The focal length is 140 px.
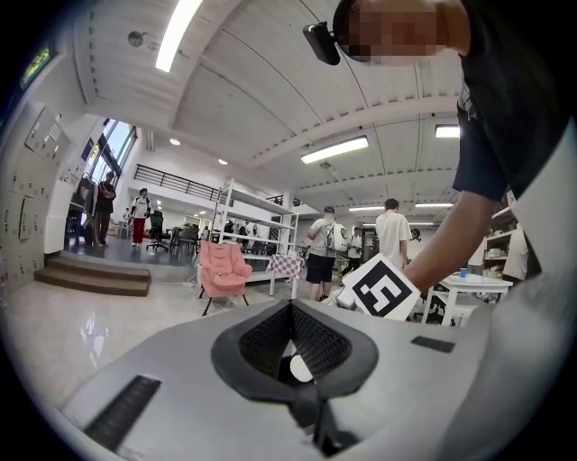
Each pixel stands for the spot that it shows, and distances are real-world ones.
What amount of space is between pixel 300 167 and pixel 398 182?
2.674m

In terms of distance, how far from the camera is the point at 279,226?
347.2 centimetres

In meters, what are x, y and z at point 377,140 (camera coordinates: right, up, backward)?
(1.577, 1.616, -1.953)

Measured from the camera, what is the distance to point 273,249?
5513 millimetres

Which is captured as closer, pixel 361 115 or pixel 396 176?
pixel 361 115

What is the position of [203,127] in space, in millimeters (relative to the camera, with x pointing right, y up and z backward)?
(-1667, 1983, -1989)

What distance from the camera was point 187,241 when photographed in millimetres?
3471

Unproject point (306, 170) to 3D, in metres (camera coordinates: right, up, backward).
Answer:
(0.446, 1.562, -3.386)

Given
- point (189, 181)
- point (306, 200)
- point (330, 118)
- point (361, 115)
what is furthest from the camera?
point (189, 181)

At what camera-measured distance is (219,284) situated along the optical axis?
145.8 cm

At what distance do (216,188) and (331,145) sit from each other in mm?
8115

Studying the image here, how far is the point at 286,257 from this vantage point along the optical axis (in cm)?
220.0

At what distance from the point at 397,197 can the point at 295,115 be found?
4.172m

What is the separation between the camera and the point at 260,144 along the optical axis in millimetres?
2542

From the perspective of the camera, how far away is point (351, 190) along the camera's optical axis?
401.8 cm

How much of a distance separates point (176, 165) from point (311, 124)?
25.729 feet

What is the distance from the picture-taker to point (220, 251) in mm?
2015

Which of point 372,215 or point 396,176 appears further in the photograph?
point 372,215

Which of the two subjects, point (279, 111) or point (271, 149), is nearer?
point (279, 111)

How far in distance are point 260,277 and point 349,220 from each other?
5.023m

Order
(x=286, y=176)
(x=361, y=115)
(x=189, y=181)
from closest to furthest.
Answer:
(x=361, y=115), (x=286, y=176), (x=189, y=181)

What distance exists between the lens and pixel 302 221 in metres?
6.574

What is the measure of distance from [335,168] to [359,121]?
5.191 ft
